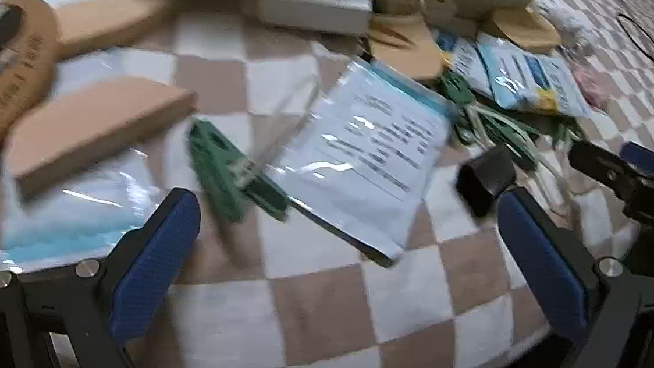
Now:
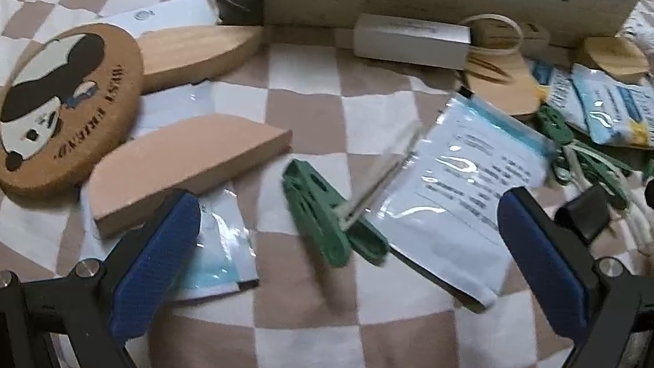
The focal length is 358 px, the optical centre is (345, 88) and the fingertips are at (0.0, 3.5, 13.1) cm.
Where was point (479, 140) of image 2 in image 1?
[380, 101]
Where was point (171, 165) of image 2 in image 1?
[83, 125]
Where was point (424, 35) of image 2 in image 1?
[328, 3]
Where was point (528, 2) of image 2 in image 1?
out of view
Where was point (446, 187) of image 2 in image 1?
[346, 144]
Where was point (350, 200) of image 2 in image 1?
[251, 157]
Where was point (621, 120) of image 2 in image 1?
[527, 87]
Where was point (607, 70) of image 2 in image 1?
[516, 41]
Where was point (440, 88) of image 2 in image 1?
[342, 52]
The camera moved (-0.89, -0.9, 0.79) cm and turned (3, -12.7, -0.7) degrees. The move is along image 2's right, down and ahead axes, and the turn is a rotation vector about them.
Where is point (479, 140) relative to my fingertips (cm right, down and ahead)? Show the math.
In image 1: (380, 101)
Lens distortion: too large to triangulate
Depth ≈ 16.7 cm
Right of the camera ≈ 6.6 cm
Down from the camera ≈ 2.5 cm
Offset = (right, down, depth) − fingertips = (6.6, 2.5, 16.7) − (0.0, 3.5, 13.1) = (6.6, -1.0, 3.6) cm
Would the fingertips close on that exact spot? no
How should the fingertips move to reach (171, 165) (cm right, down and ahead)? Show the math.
In image 1: (83, 125)
Lens distortion: noticeable, but triangulation still works here
Without the rotation = (83, 125) rotated by (-3, 12.7, 0.7) degrees = (188, 136)
Disparity in y = 136 − 165 = -29 px
Pixels from centre = 136 − 88 = 48 px
Depth = (focal length × move down − pixels from centre × move ahead) / disparity = (358 × (-0.9) − 48 × 0.79) / (-29) = (-322.2 − 37.92) / (-29) = -360.12 / (-29) = 12.4 cm
Right of the camera ≈ -6.7 cm
Down from the camera ≈ 3.0 cm
Offset = (right, down, depth) − fingertips = (-6.7, 3.0, 12.4) − (0.0, 3.5, 13.1) = (-6.7, -0.5, -0.7) cm
Would the fingertips close on that exact spot? no
